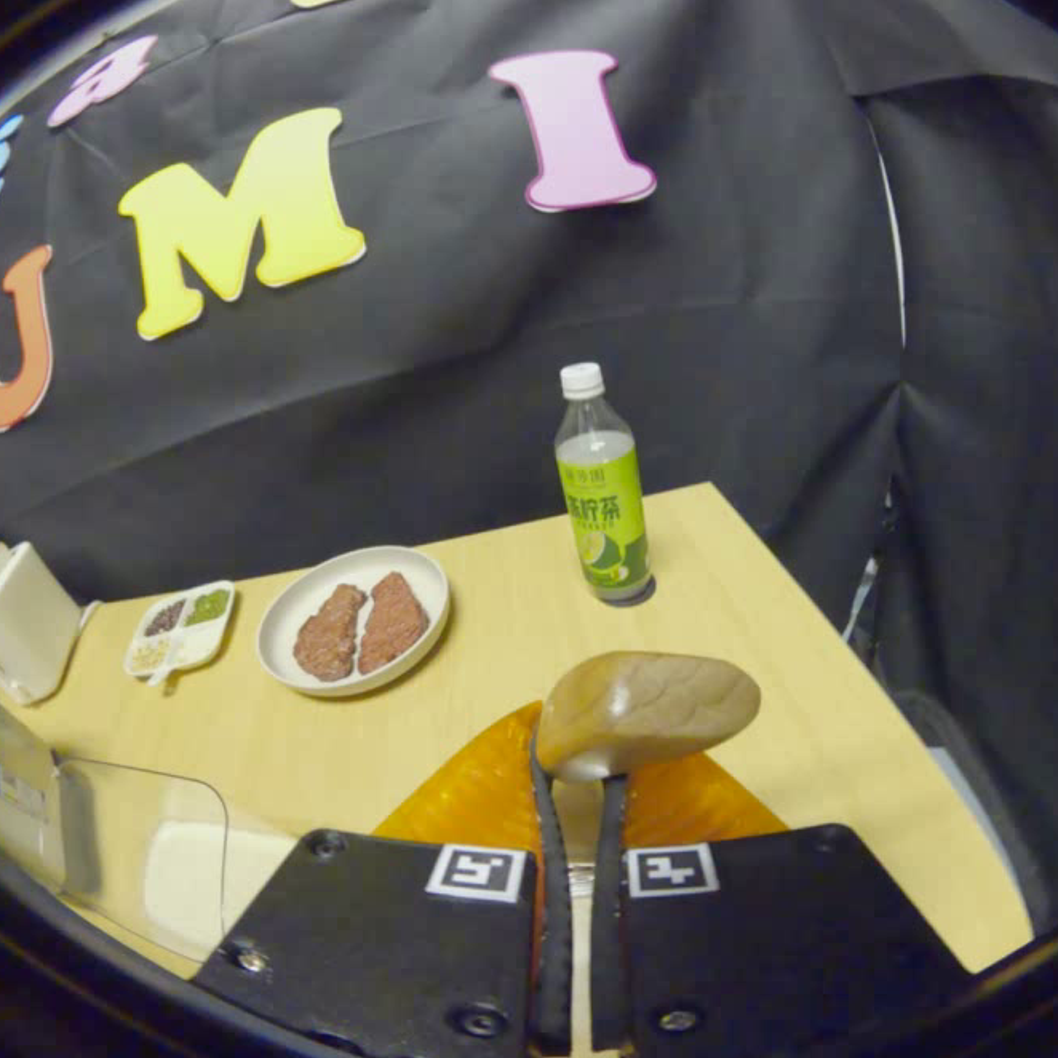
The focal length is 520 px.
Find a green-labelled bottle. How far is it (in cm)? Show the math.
Position in the image: (603, 488)
Edge pixels: (562, 490), (639, 476)
Apparent size = √((639 − 562)² + (490 − 476)²) = 78 px
Real size ≈ 5.8 cm
Depth = focal length × real size ÷ apparent size = 520 × 5.8 ÷ 78 = 38.7 cm
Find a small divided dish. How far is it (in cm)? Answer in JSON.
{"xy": [182, 630], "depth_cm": 46.9}
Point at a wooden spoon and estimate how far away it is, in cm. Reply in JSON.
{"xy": [646, 711], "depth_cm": 8.1}
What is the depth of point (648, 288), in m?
0.604
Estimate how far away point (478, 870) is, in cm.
6.0
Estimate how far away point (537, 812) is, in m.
0.086
